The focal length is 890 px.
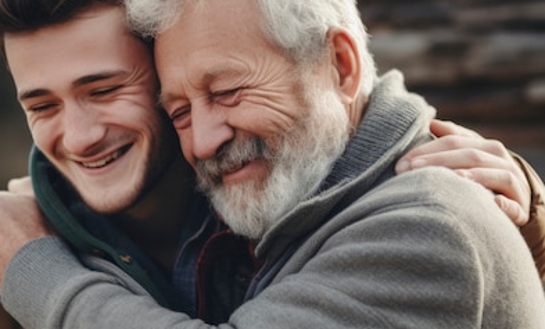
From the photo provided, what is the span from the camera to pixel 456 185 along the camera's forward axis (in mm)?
1856

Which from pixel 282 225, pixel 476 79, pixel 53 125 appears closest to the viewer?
pixel 282 225

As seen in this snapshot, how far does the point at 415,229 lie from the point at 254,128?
1.94ft

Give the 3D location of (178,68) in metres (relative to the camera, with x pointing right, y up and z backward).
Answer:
(-0.23, 0.24, -2.20)

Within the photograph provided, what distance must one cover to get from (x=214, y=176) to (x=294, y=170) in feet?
0.70

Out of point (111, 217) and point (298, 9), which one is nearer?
point (298, 9)

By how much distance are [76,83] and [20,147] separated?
15.7 metres

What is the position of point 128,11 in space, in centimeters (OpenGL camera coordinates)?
(-38, 40, -233)

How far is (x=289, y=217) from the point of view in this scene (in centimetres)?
195

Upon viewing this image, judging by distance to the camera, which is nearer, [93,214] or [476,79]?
[93,214]

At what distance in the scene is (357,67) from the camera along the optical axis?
2.22 meters

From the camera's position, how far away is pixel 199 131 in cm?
218

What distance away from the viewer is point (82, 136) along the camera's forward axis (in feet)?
7.63

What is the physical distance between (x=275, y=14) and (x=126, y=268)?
736 mm

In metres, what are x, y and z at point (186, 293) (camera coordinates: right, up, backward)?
(-0.24, -0.35, -2.41)

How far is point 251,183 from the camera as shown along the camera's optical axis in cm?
218

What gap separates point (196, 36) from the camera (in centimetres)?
215

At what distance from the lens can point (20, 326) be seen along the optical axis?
2.22 m

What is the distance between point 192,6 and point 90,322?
0.81 m

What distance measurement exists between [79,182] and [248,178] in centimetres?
53

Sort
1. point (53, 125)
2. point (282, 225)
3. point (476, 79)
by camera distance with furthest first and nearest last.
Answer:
1. point (476, 79)
2. point (53, 125)
3. point (282, 225)

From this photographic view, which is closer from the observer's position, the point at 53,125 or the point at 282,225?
the point at 282,225

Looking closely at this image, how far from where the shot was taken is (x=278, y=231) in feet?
6.53
